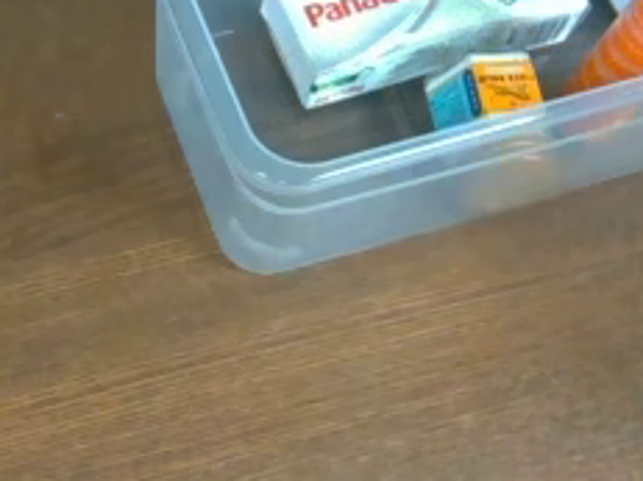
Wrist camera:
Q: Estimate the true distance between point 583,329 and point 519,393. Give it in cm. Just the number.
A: 3.8
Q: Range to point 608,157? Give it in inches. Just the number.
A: 14.9
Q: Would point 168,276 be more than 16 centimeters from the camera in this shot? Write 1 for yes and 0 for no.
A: 1
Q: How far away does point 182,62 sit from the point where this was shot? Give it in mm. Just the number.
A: 317
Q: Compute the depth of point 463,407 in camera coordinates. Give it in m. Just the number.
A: 0.360
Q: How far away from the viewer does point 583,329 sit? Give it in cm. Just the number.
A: 38.3
